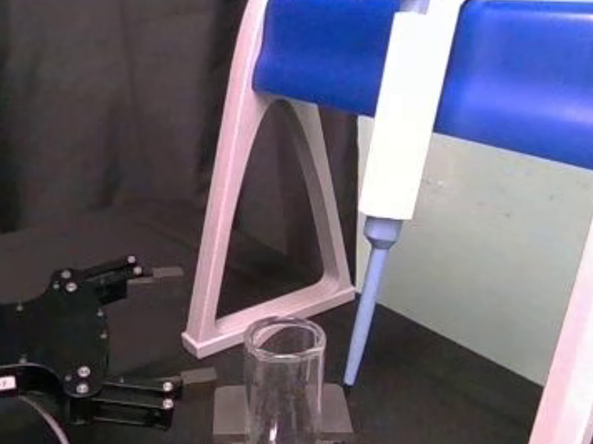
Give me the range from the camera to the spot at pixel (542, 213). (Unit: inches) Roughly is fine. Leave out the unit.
31

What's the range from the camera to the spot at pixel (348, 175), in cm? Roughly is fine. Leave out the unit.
94

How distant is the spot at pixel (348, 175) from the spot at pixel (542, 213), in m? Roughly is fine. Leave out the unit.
0.27

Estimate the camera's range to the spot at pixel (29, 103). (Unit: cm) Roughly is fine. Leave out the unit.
72

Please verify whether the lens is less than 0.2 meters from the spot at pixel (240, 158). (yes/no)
No.

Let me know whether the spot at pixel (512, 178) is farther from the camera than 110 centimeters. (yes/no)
No.

